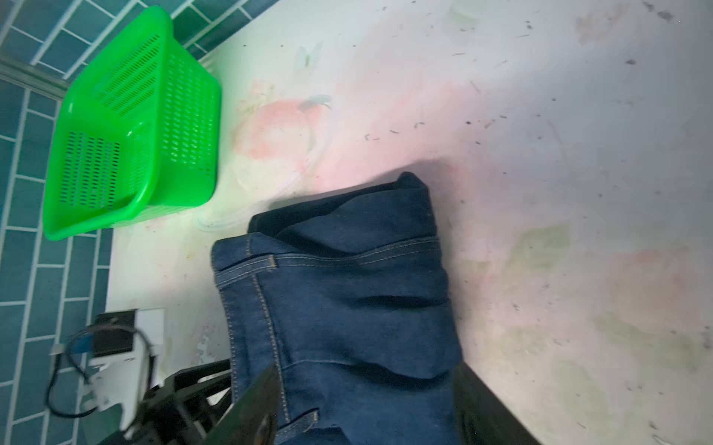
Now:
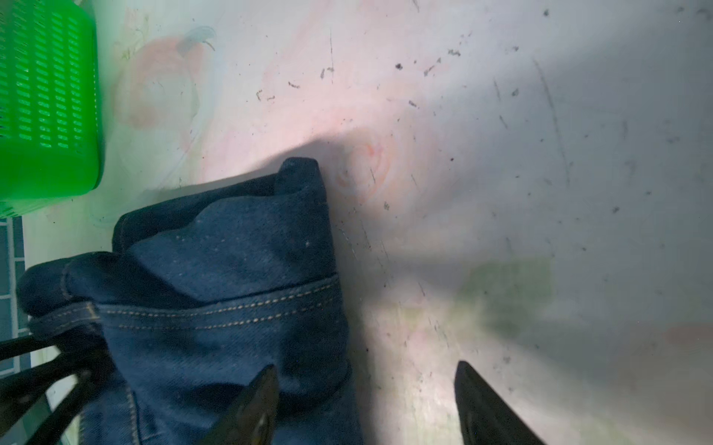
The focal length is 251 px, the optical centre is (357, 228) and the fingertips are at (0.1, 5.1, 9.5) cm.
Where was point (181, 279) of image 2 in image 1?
[340, 240]
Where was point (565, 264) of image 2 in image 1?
[576, 226]
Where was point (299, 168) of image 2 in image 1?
[408, 178]
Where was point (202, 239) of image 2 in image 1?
[362, 214]
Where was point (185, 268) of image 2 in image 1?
[349, 232]
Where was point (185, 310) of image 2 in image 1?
[346, 257]
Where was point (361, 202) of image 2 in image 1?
[445, 200]
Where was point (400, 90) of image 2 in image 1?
[469, 136]
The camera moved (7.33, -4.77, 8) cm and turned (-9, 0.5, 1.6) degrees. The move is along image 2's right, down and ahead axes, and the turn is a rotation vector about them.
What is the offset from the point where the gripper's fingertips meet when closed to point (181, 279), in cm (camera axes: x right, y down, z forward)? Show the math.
Same point in image 1: (340, 240)
Lens distortion: small
With the camera's turn undone = (340, 240) rotated by (9, -0.5, -1.6) degrees = (337, 201)
Shift in x = 337 - 181 = 156 px
Pixels from centre = 337 - 357 = -20 px
Depth = (focal length * move right - pixels from centre * move ahead) / shift = (251 * 7.33 - (-20) * 8) / 156 = (1839.83 - (-160)) / 156 = 1999.83 / 156 = 12.8 cm
Right of the camera: about -9.0 cm
Down from the camera: about 2.4 cm
From the fingertips = (right, down, depth) - fingertips = (-9.0, 2.4, 12.8) - (0.1, 5.1, 9.5) = (-9.1, -2.7, 3.3) cm
If I closed now, would that point be between the fingertips? no
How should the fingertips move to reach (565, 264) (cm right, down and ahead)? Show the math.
Same point in image 1: (576, 226)
Lens distortion: small
With the camera's turn undone = (576, 226) rotated by (9, -0.5, -1.6) degrees = (575, 180)
Shift in y = 180 - 264 = -84 px
Pixels from centre = 180 - 228 = -48 px
Depth = (focal length * move down - pixels from centre * move ahead) / shift = (251 * (-4.77) - (-48) * 8) / (-84) = (-1197.27 - (-384)) / (-84) = -813.27 / (-84) = 9.7 cm
Right of the camera = (x - centre x) * depth / focal length = (565 - 357) * 9.7 / 251 = 8.0 cm
Down from the camera = (y - centre y) * depth / focal length = (264 - 228) * 9.7 / 251 = 1.4 cm
From the fingertips = (right, down, depth) - fingertips = (8.0, 1.4, 9.7) - (0.1, 5.1, 9.5) = (7.9, -3.7, 0.2) cm
If I closed now, would that point be between the fingertips? no
